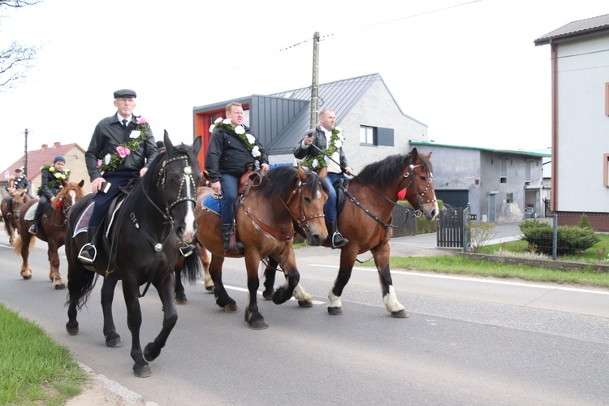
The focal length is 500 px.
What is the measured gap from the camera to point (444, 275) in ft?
35.2

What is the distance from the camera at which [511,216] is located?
36094mm

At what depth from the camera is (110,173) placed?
595 cm

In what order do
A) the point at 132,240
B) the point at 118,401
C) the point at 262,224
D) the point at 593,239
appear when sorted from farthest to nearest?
the point at 593,239 → the point at 262,224 → the point at 132,240 → the point at 118,401

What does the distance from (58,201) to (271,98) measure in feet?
71.6

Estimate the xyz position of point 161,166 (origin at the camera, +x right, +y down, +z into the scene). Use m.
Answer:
(-1.39, -0.35, 4.87)

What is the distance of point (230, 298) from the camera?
7707mm

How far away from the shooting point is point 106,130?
233 inches

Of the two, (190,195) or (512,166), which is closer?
(190,195)

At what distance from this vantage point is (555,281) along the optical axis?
9625mm

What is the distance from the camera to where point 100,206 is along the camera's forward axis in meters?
5.71

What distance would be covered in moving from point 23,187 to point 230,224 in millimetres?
12271

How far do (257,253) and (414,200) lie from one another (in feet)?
7.64

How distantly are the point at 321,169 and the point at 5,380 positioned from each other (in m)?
4.63

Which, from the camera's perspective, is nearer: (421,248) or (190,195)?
(190,195)

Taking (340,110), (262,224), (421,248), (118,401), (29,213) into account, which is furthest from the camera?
(340,110)

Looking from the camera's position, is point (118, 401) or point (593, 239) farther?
point (593, 239)

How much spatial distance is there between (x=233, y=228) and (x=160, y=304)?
239cm

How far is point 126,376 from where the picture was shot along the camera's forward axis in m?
4.93

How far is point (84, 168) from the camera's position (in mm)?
55562

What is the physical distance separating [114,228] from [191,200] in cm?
139

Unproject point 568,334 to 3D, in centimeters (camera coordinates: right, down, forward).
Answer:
(314, 156, 595)

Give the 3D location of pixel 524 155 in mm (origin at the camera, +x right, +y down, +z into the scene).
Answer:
(16138, -3477, 36719)
